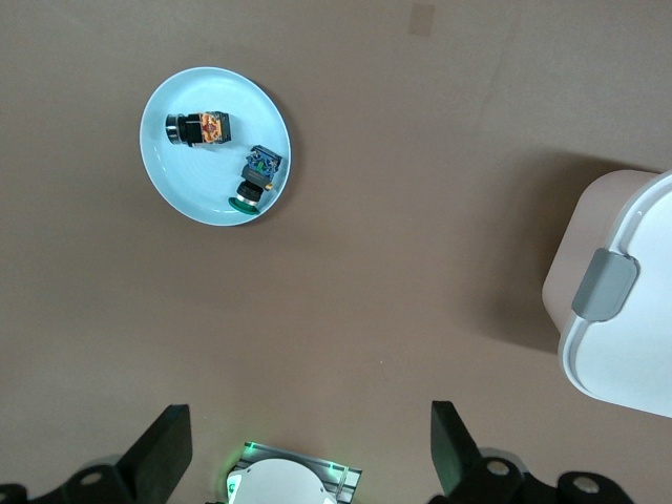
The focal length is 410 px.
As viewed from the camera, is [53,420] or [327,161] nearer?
[327,161]

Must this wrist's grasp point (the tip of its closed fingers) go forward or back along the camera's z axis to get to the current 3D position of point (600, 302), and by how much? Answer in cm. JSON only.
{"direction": "forward", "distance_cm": 19.5}

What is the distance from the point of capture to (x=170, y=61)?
0.471 m

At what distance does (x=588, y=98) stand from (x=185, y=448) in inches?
19.79

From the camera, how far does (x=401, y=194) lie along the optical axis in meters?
0.498

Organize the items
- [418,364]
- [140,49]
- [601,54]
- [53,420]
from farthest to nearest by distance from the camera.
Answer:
[53,420], [418,364], [140,49], [601,54]

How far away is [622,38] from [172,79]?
483mm

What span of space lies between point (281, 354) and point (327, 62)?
1.299ft

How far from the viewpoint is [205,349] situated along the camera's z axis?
61.0 centimetres

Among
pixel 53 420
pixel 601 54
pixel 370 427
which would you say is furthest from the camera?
pixel 53 420

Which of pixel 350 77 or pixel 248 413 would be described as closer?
pixel 350 77

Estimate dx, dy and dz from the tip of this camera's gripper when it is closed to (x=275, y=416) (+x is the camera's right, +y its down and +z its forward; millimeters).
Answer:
(-91, 190, 477)

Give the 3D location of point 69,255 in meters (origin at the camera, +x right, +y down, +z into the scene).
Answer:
(-0.385, -0.001, 0.576)

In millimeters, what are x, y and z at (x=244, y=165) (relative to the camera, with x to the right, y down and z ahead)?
(-117, -112, 500)

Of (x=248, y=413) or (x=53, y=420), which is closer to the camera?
(x=248, y=413)

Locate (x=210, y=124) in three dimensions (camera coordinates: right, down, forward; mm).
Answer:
(-146, -150, 460)

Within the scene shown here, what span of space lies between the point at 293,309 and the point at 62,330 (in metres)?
0.370

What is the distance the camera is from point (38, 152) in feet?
1.729

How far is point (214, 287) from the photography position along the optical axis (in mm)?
571

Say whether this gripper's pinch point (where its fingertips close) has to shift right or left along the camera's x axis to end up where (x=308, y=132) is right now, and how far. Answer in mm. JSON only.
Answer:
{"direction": "left", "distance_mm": 27}

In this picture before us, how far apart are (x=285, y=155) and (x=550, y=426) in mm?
540

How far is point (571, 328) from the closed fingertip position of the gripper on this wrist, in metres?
0.313

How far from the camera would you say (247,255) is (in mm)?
548

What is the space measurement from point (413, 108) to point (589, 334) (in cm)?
29.6

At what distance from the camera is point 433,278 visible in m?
0.533

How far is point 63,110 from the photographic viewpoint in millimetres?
504

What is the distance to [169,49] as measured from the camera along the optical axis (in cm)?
46.7
